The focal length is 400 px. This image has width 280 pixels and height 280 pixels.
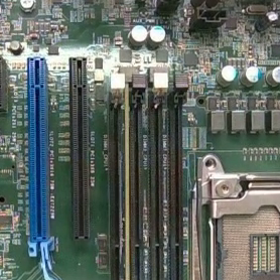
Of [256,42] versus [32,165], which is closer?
[32,165]

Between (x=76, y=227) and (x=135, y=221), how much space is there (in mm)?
30

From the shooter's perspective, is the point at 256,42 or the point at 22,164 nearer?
the point at 22,164

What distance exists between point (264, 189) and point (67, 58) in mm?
121

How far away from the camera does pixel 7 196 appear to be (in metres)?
0.20

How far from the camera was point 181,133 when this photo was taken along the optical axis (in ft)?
0.67

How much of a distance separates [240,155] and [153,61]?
0.07 meters

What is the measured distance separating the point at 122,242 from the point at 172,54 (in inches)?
3.92

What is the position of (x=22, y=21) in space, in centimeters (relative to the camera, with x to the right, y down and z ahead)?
(-6.0, -6.0, 20.2)

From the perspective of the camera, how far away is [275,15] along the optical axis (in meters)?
0.21

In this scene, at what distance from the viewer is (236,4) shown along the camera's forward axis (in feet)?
0.72

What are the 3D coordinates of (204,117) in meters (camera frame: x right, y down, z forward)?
(0.033, -0.011, 0.211)

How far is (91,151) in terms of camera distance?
202mm

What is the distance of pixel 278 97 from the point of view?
0.714 feet

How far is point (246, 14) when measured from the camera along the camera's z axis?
0.717ft

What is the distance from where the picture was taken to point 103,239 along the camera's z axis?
200mm

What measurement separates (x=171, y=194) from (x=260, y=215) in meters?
0.05

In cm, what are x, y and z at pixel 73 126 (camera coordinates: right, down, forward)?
(-3.3, -0.6, 19.3)

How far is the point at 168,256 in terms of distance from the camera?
0.20m

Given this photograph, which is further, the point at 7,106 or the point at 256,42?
the point at 256,42
